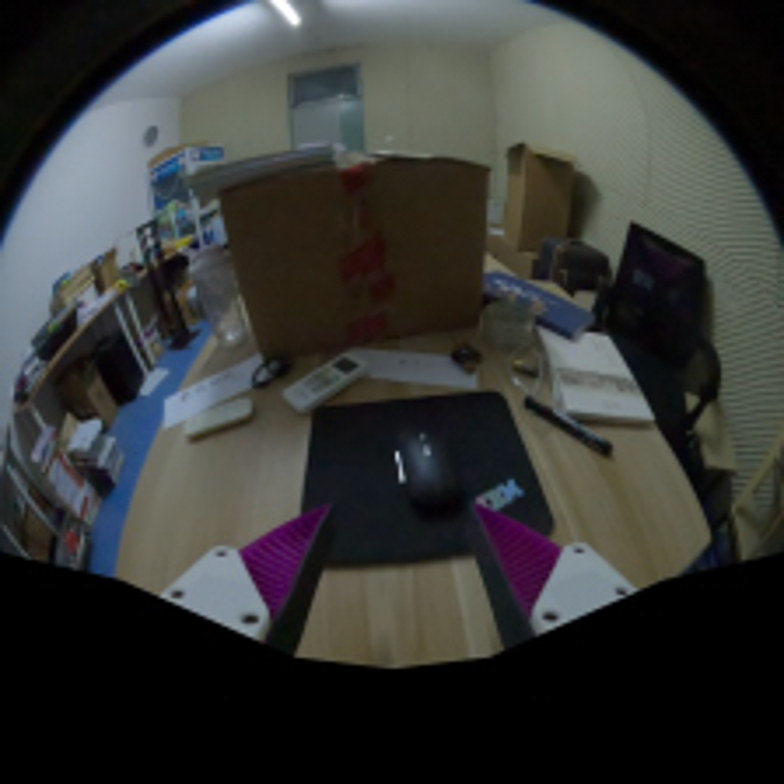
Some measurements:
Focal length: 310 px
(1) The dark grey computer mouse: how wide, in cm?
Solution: 4.8 cm
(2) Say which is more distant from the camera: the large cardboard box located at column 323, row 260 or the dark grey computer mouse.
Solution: the large cardboard box
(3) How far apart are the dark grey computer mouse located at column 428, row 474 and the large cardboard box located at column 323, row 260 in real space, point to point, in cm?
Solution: 33.1 cm
